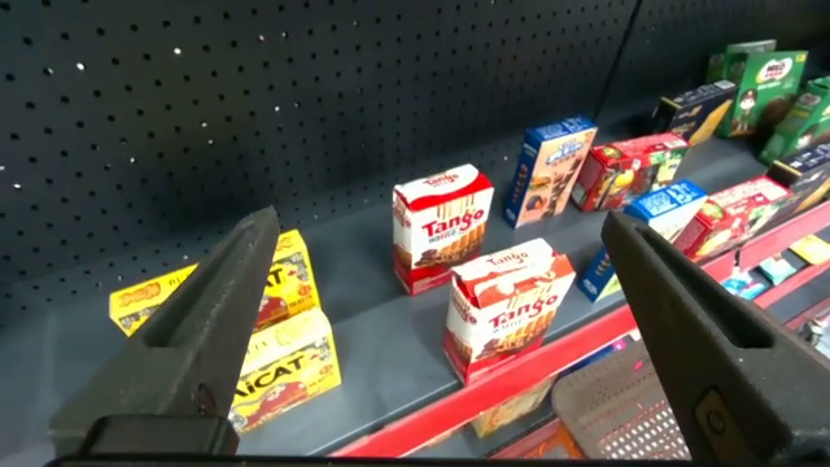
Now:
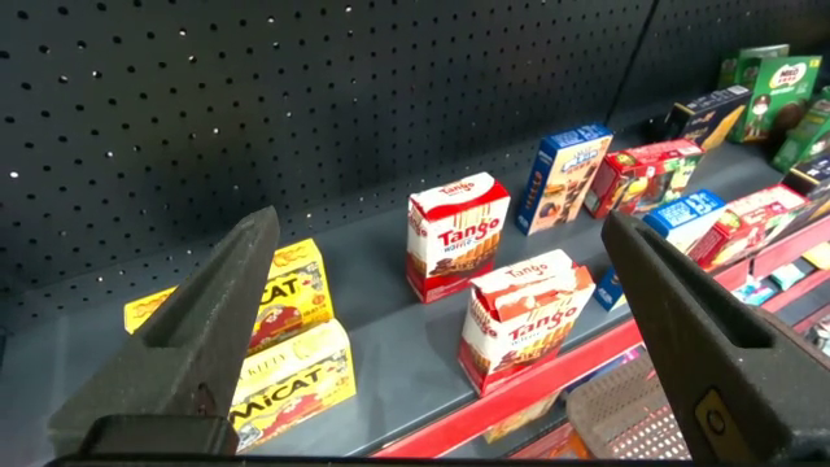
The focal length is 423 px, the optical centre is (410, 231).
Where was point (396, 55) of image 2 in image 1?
[387, 47]
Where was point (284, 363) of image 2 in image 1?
[266, 350]
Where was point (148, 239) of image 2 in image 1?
[136, 231]
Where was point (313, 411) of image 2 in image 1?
[298, 400]
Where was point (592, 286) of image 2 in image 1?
[572, 274]
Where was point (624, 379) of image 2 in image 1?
[610, 370]
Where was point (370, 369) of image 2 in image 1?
[357, 360]
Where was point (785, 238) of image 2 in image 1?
[770, 229]
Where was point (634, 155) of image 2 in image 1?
[620, 148]
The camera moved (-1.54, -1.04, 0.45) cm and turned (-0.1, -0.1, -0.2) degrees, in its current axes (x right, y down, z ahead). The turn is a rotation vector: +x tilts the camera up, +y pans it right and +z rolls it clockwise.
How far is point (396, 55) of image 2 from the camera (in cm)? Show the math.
In image 1: (387, 47)
Lens distortion: small
With the camera's turn undone = (387, 47) rotated by (0.1, 0.1, 0.2) degrees = (388, 46)
Disparity in y = 46 - 55 = -9 px, too small to triangulate
Estimated depth ≈ 44.6 cm
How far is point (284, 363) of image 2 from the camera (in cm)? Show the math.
In image 1: (266, 350)
Lens distortion: small
With the camera's turn undone = (266, 350) rotated by (0.1, 0.1, 0.2) degrees = (266, 349)
Disparity in x = 266 - 284 = -18 px
Pixels from centre = 266 - 410 = -144 px
Depth = (focal length × move right - pixels from centre × move ahead) / disparity = (423 × (-1.54) - (-144) × 0.45) / (-18) = (-651.42 - (-64.8)) / (-18) = -586.62 / (-18) = 32.6 cm
